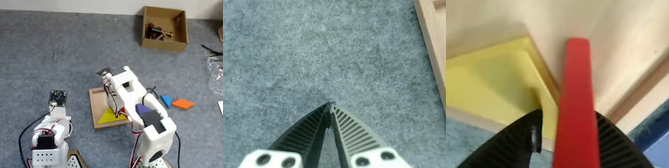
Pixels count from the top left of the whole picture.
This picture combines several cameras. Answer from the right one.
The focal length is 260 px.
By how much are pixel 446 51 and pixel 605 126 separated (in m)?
0.07

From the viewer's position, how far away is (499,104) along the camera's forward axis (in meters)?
0.12

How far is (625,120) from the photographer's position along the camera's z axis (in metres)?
0.12

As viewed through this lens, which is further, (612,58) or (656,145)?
(656,145)

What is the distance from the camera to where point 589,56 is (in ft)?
0.30

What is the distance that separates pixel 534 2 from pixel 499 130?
7.0 cm

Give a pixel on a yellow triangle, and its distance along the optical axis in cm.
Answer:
[481, 84], 11.2 cm

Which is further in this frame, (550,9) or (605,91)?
(605,91)

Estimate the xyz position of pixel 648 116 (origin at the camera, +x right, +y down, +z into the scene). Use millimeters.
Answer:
(45, 16, 131)

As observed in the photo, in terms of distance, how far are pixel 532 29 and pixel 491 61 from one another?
0.02m

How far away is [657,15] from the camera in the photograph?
0.305 feet

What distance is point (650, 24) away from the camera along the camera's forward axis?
0.10 metres

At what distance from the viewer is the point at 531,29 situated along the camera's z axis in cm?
10.0

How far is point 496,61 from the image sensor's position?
0.10 m

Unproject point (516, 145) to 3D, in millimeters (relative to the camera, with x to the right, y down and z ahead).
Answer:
(-15, 23, 98)

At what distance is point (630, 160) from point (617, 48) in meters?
0.04

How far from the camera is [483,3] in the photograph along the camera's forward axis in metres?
0.09
